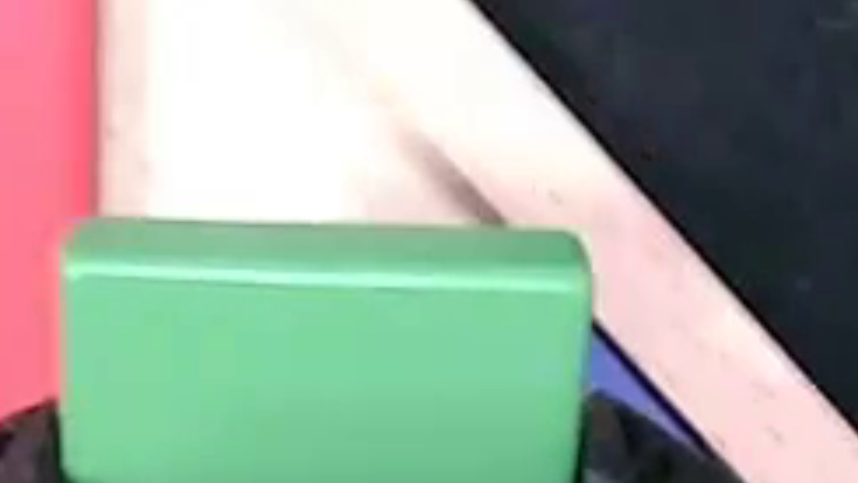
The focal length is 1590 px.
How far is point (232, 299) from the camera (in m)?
0.118
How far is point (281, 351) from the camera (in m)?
0.119
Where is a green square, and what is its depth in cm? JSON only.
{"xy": [316, 414], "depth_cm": 12.0}
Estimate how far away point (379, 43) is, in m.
0.137
